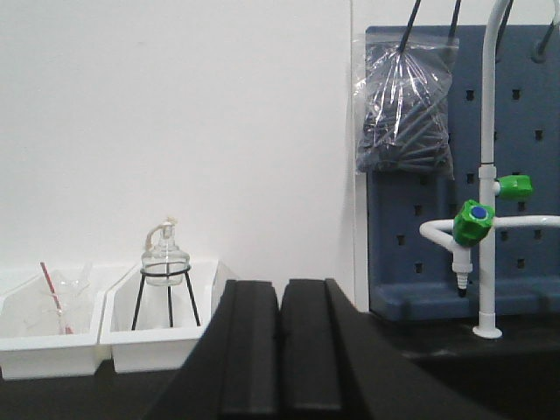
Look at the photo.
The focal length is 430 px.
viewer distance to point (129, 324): 70.5cm.
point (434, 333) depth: 74.1cm.
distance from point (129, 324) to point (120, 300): 5.2cm.
